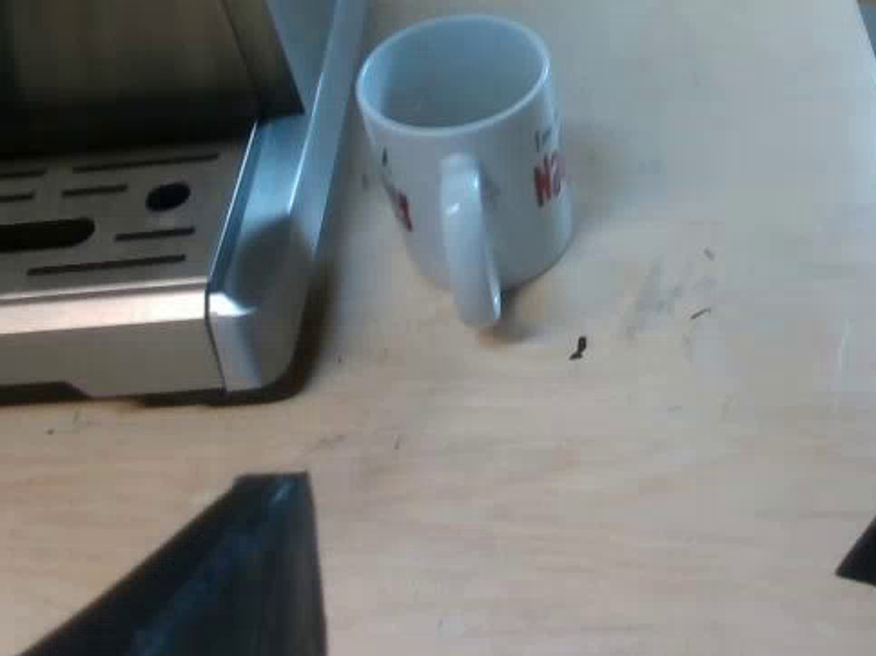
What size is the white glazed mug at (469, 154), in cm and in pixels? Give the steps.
Actual size: about 13.4 cm
Edge pixels: (440, 19), (505, 316)
Apparent size = sqrt((505 - 440)^2 + (316 - 19)^2) = 304 px
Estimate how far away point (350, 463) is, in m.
0.446
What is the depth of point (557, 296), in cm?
49.8
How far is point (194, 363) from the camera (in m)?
0.448
